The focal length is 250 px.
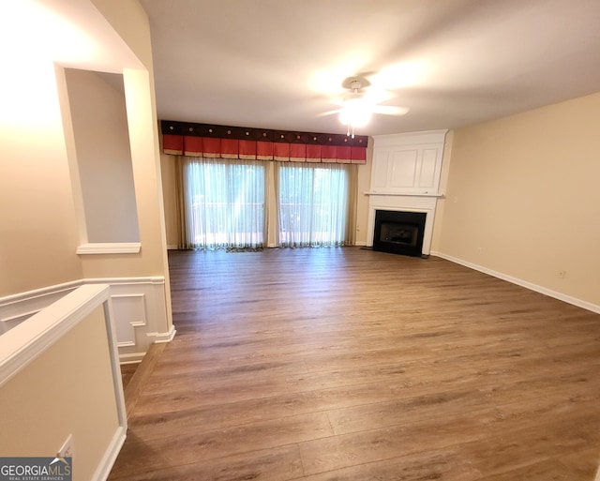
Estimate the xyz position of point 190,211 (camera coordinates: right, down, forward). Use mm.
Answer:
(-2233, -594, 5051)

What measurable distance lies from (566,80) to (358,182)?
350 cm

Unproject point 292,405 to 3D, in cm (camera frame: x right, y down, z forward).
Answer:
(-5, 107, 160)

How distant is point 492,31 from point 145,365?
3.56 meters

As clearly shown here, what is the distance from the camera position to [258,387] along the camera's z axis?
1732 millimetres

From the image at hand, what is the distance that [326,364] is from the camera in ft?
6.50

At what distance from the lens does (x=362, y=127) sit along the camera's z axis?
463 cm

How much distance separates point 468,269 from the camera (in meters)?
4.38

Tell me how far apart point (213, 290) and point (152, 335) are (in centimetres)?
112

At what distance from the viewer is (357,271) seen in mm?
4203

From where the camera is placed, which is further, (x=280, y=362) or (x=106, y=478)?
(x=280, y=362)

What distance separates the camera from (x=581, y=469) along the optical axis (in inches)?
49.8

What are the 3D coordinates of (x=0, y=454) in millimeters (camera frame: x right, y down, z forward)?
(-852, 608, 703)

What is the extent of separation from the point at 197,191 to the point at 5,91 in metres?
3.37

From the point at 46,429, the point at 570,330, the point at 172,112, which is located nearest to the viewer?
the point at 46,429

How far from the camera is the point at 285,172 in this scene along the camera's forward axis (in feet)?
17.6

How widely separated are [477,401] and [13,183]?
3515 mm

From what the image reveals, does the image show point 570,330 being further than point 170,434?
Yes

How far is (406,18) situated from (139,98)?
76.8 inches

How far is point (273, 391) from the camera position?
171 centimetres

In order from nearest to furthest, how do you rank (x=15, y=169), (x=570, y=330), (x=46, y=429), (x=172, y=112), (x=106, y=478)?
1. (x=46, y=429)
2. (x=106, y=478)
3. (x=15, y=169)
4. (x=570, y=330)
5. (x=172, y=112)

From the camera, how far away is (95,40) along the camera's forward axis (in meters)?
1.48

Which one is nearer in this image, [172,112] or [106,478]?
[106,478]
